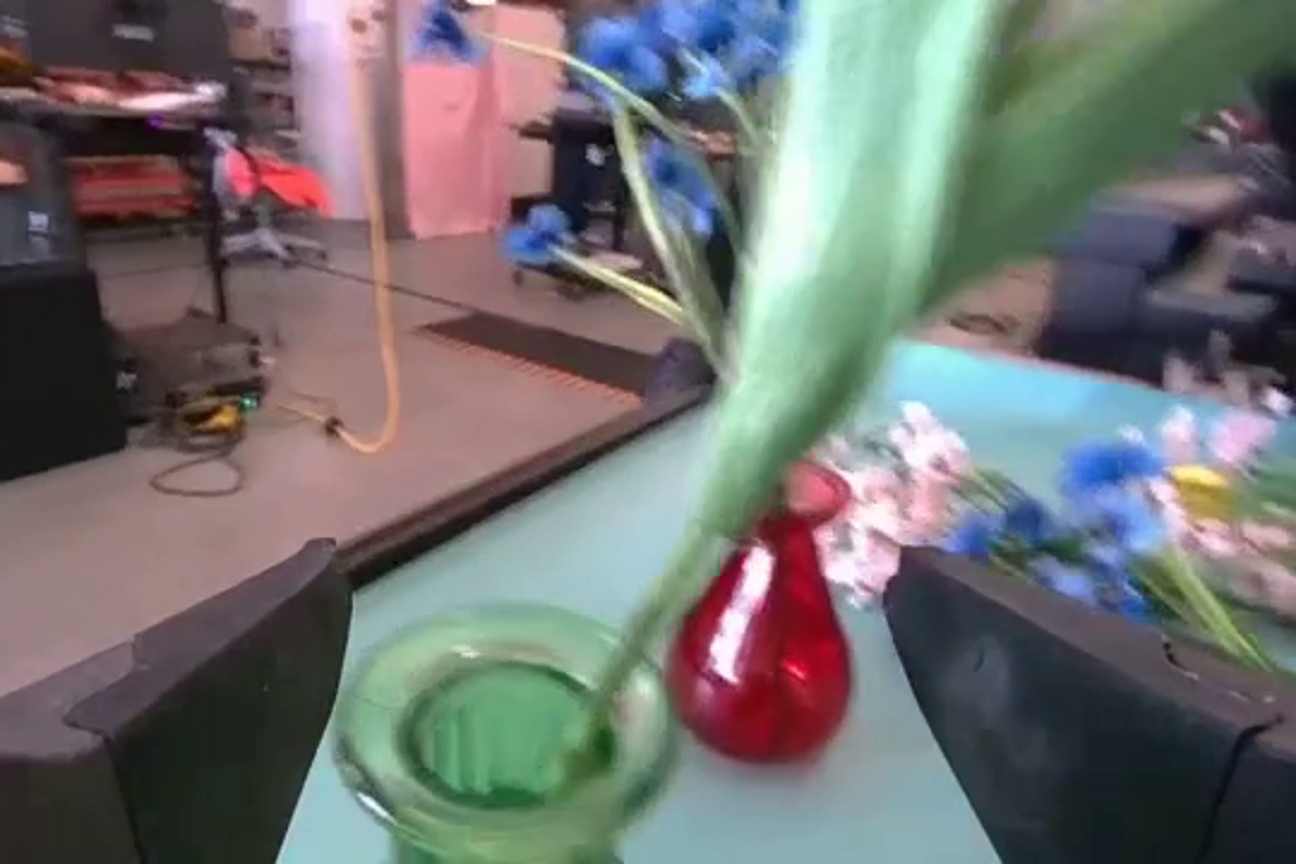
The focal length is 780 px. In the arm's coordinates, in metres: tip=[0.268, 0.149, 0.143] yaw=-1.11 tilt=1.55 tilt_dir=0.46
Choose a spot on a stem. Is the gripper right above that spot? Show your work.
Stem: pixel (834, 289)
Where the gripper would land: (616, 668)
Gap right in the picture ≈ 0.018 m
Gap up in the picture ≈ -0.011 m, ignoring height (the point only appears above the landing spot because of the viewpoint)
Picture right, in the arm's axes = (cos(yaw), sin(yaw)) = (cos(-1.11), sin(-1.11)) = (0.445, -0.896)
Picture up, in the arm's axes = (-sin(yaw), cos(yaw)) = (0.896, 0.445)
Move = gap right × picture right + gap up × picture up = 0.018 × (0.445, -0.896) + (-0.011) × (0.896, 0.445) = (-0.002, -0.021) m
New position = tip + move = (0.268, 0.149) + (-0.002, -0.021) = (0.266, 0.128) m
Length of the move = √((-0.002)² + (-0.021)²) = 0.021 m
Lined up (within 0.02 m)? 0.021 ≥ 0.02, so no
